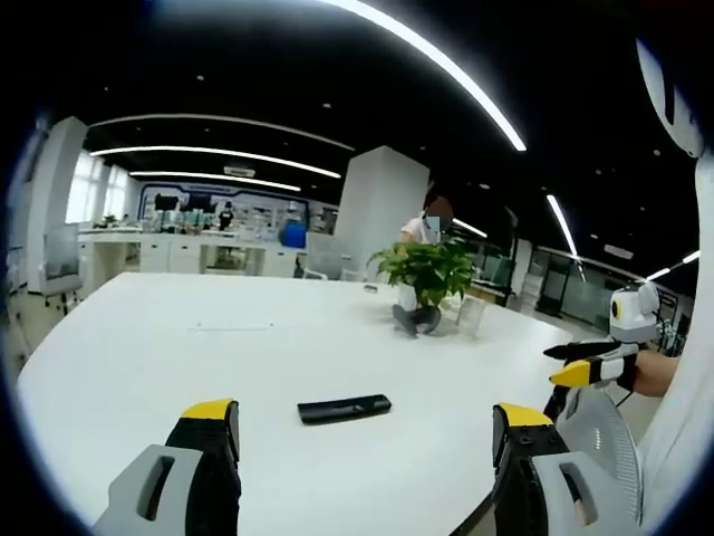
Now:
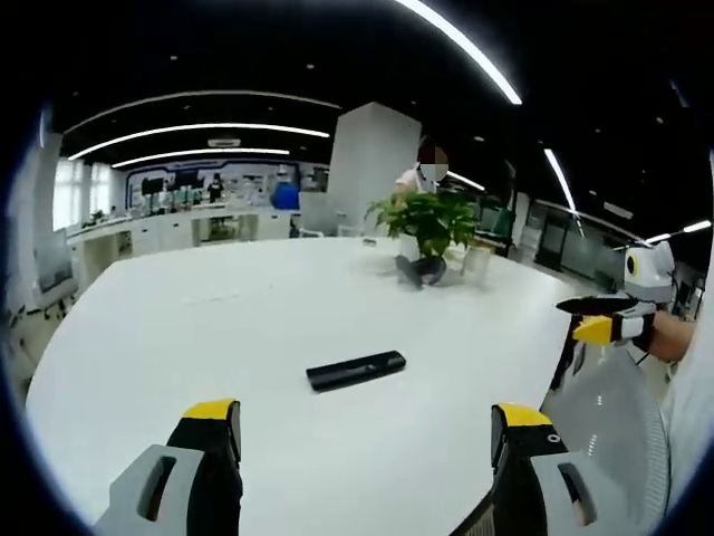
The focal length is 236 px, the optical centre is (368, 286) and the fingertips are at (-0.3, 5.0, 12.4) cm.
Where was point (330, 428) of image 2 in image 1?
[316, 458]
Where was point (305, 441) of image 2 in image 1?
[291, 467]
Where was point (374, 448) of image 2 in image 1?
[355, 479]
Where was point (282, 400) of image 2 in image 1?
[273, 429]
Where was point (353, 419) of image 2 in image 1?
[337, 452]
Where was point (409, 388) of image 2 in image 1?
[395, 428]
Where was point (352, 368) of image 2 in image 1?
[340, 407]
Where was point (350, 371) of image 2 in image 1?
[338, 410]
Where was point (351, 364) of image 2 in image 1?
[340, 403]
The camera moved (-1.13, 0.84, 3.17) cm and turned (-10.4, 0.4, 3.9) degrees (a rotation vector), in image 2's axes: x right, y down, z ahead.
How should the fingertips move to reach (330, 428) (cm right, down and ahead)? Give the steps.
In image 1: (316, 458)
Lens distortion: too large to triangulate
Depth by eye ≈ 24.6 cm
Right of the camera ≈ -4.6 cm
Down from the camera ≈ 17.1 cm
From the fingertips = (right, down, depth) - fingertips = (-4.6, 17.1, 24.6) - (-0.3, 5.0, 12.4) = (-4.3, 12.1, 12.2) cm
If I closed now, would that point be between the fingertips? no
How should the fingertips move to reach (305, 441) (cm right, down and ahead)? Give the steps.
In image 1: (291, 467)
Lens distortion: too large to triangulate
Depth by eye ≈ 22.2 cm
Right of the camera ≈ -7.3 cm
Down from the camera ≈ 17.9 cm
From the fingertips = (right, down, depth) - fingertips = (-7.3, 17.9, 22.2) - (-0.3, 5.0, 12.4) = (-7.0, 12.9, 9.8) cm
If I closed now, would that point be between the fingertips? no
